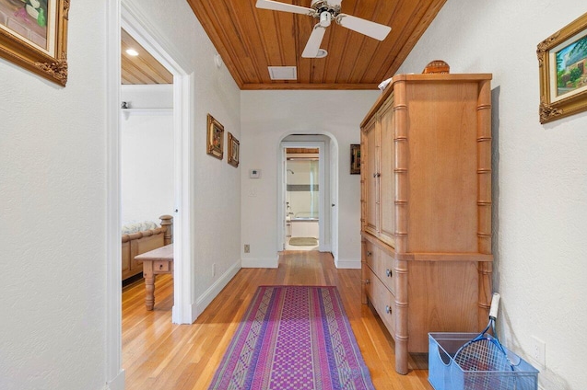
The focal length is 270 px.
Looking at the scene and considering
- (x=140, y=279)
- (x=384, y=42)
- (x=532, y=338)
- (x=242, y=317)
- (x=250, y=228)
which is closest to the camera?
(x=532, y=338)

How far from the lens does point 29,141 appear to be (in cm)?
90

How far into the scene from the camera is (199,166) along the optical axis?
234cm

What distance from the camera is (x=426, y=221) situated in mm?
1539

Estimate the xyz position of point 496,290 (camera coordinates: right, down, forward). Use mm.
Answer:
(1158, 545, 1544)

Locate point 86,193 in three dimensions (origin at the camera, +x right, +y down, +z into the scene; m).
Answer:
(-0.86, -0.01, 1.13)

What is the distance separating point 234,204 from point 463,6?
2892 millimetres

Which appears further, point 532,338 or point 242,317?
point 242,317

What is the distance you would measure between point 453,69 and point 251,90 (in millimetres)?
2618

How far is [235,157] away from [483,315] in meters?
2.90

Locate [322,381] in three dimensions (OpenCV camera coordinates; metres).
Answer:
(0.16, 1.02, 1.48)

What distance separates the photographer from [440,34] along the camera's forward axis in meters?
2.18

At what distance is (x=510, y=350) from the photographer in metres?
1.39

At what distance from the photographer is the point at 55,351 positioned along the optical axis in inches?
38.9

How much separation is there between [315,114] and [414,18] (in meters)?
1.72

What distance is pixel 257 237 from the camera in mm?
3850

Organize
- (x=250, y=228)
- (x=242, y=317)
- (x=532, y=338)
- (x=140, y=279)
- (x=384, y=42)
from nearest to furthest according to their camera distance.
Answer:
(x=532, y=338), (x=242, y=317), (x=384, y=42), (x=140, y=279), (x=250, y=228)

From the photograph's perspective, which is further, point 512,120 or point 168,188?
point 168,188

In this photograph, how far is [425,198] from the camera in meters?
1.54

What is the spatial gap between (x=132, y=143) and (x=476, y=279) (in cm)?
453

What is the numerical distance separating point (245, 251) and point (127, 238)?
1.47m

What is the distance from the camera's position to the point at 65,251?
1.03 m
